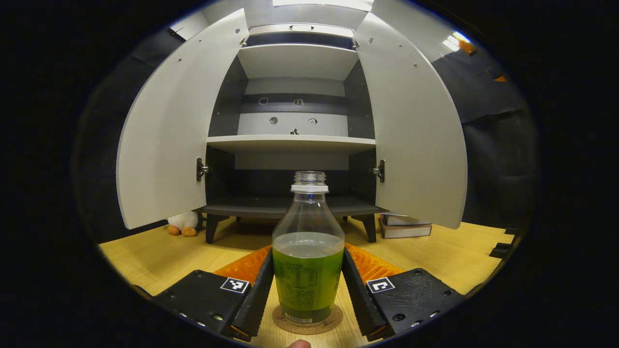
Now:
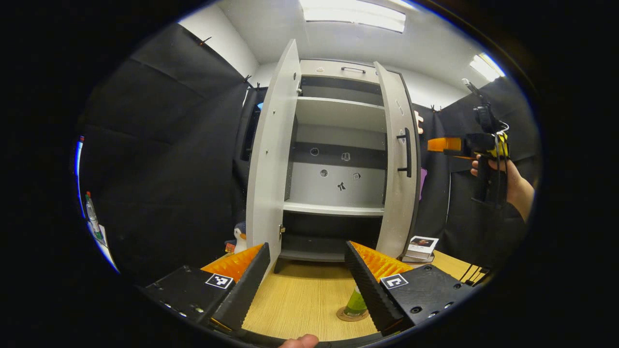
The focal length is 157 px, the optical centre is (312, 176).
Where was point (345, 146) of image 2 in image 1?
[299, 94]
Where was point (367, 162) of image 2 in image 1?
[325, 108]
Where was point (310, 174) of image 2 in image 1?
[258, 123]
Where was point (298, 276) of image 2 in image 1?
[239, 245]
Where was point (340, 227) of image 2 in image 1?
hidden
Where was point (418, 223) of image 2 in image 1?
hidden
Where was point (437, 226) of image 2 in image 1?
hidden
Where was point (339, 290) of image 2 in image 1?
hidden
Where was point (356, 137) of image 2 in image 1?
[310, 84]
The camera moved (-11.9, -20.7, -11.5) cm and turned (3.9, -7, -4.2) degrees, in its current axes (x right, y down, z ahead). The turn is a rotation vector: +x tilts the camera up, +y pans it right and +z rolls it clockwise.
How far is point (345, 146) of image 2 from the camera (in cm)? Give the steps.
Match in image 1: (299, 94)
Lens distortion: too large to triangulate
Depth ≈ 74.1 cm
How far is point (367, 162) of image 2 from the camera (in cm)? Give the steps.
Match in image 1: (325, 108)
Lens distortion: too large to triangulate
Depth ≈ 74.4 cm
